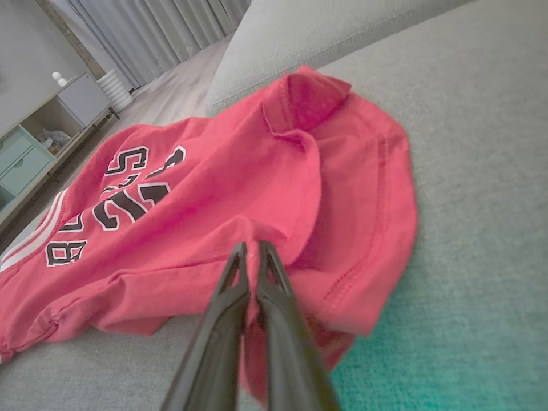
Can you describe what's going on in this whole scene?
A gripper is reaching down to a piece of clothing with bold lettering, which lies crumpled on a grey fabric sofa. In the background there is a low cabinet, a pale floor and a grey curtain.
distance from camera to the spot at pixel <404, 251>? Use feet. Just the number.
0.4
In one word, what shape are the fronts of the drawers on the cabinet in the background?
Rectangular
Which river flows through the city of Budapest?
The Danube
How do the spot at pixel <401, 270> and the garment near <205, 188> compare, which is closer to the camera?
spot at pixel <401, 270>
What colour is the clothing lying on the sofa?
Pinkish red
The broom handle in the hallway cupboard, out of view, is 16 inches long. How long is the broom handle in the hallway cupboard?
16 inches
